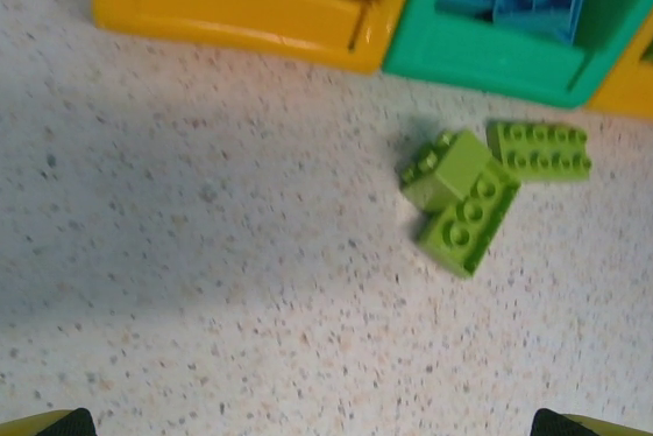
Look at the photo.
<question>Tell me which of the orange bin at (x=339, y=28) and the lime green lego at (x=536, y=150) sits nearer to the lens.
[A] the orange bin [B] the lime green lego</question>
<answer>[A] the orange bin</answer>
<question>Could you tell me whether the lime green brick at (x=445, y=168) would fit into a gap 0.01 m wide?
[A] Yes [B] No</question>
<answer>[B] No</answer>
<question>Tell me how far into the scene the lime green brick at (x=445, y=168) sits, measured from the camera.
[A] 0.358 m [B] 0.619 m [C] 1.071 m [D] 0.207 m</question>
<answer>[D] 0.207 m</answer>
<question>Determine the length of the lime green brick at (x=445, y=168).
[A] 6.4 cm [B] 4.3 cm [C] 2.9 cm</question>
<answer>[B] 4.3 cm</answer>
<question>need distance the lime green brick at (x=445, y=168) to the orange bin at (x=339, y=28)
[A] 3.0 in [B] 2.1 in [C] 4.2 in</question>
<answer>[A] 3.0 in</answer>
